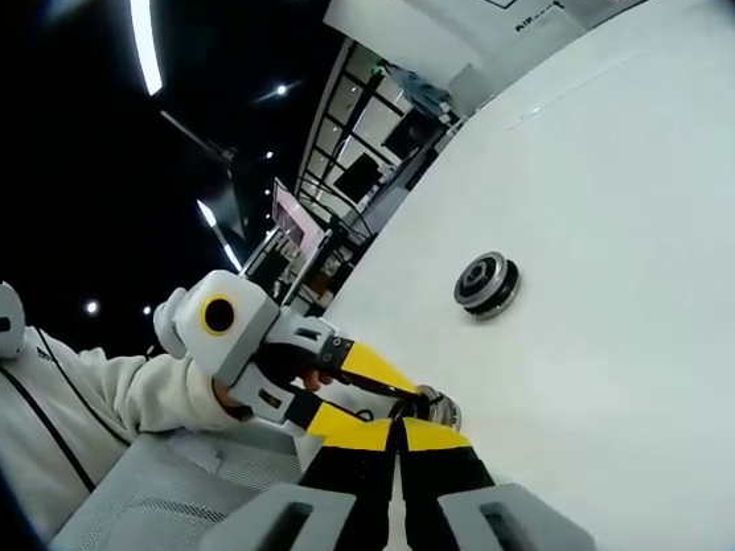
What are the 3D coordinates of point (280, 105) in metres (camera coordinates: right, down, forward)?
(-1.214, -2.321, 3.187)

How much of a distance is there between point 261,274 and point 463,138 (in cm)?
354.8

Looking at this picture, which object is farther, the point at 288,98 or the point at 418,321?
the point at 288,98

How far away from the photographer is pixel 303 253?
42.71 inches

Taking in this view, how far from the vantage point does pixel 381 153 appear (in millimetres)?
4216

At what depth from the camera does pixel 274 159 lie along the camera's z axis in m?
4.194

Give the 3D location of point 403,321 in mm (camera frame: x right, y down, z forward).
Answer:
(35, 45, 267)

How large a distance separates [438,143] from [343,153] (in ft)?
9.154

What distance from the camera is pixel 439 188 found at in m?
0.538

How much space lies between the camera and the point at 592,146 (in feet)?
0.512

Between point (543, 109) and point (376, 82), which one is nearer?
point (543, 109)

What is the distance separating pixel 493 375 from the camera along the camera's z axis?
125 mm

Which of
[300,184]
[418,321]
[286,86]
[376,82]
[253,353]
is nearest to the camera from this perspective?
[253,353]

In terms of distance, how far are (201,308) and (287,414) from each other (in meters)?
0.088

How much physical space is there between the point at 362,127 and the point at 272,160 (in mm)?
1552

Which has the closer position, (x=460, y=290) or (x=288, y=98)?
(x=460, y=290)

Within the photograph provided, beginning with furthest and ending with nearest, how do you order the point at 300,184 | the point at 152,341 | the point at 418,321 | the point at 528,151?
the point at 300,184 > the point at 152,341 > the point at 528,151 > the point at 418,321

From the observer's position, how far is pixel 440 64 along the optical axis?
1811mm

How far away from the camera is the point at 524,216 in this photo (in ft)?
0.644

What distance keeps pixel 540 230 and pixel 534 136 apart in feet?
0.662

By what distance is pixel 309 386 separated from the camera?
0.220 meters

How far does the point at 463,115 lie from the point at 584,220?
8.153ft

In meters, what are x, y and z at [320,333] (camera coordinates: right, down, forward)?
(-0.032, 0.039, 0.183)
